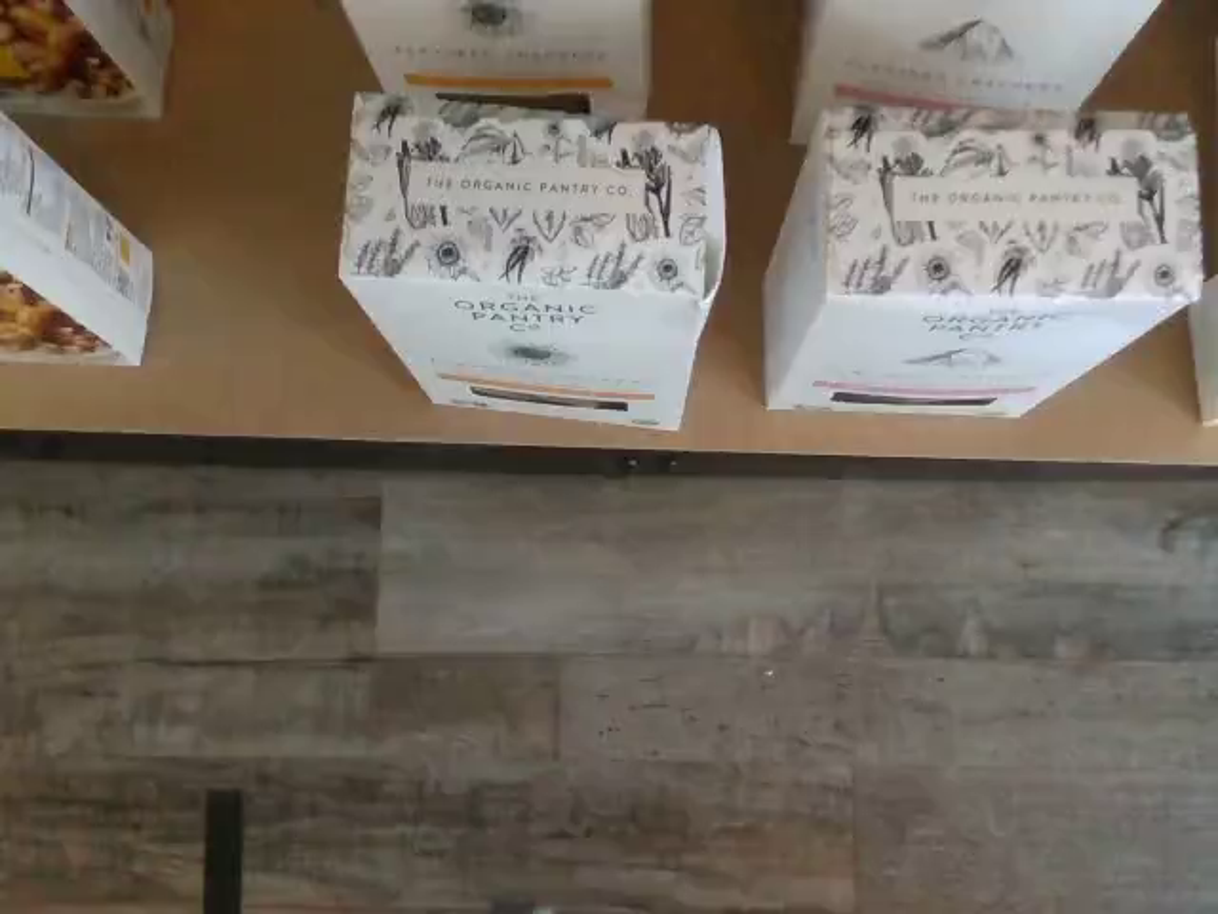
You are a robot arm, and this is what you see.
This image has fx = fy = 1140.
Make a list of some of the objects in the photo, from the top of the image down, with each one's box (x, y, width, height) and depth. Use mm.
- white patterned box: [792, 0, 367, 143], 464 mm
- white patterned box: [343, 0, 308, 120], 491 mm
- white patterned box: [341, 95, 384, 333], 369 mm
- white patterned box: [765, 107, 438, 310], 370 mm
- white patterned box: [0, 114, 154, 252], 481 mm

